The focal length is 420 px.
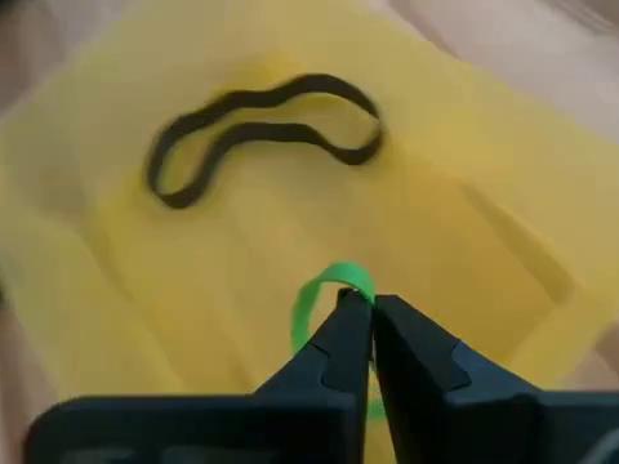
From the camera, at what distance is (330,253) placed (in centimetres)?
20.9

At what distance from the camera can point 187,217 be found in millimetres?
242

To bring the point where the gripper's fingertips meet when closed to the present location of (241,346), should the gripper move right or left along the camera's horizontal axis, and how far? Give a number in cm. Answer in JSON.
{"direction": "left", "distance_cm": 5.0}

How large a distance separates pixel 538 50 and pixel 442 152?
8.0 centimetres

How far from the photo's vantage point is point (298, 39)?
0.26 m

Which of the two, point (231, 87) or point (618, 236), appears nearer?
point (618, 236)

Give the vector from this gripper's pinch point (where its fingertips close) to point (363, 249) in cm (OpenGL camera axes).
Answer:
(0.9, 1.0, -9.6)

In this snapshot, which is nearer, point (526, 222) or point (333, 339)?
point (333, 339)

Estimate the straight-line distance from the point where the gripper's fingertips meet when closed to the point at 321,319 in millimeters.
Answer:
94

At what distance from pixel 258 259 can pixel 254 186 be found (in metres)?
0.04

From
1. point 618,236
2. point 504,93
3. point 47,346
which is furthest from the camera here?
point 47,346

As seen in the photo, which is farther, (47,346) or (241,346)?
(47,346)

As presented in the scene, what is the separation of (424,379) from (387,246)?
0.14m

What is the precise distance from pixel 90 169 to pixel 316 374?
258 millimetres

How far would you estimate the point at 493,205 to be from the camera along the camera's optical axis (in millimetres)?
192

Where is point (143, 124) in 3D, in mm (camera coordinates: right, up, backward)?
(-104, 68, -270)

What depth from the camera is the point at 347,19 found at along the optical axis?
26.2cm

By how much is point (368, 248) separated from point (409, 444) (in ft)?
0.44

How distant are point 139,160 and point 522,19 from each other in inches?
9.49

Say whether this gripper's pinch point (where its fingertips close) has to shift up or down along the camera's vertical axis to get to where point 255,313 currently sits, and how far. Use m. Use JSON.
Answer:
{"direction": "down", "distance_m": 0.022}

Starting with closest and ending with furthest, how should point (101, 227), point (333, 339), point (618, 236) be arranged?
1. point (333, 339)
2. point (618, 236)
3. point (101, 227)

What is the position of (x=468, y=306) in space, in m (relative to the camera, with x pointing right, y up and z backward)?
(0.070, -0.032, -0.179)

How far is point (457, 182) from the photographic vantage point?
0.20 metres

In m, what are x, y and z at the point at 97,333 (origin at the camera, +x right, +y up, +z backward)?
(-0.114, -0.055, -0.232)

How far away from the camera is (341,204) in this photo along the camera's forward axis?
217 mm

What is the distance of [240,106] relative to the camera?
0.837 ft

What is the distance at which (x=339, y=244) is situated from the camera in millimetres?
209
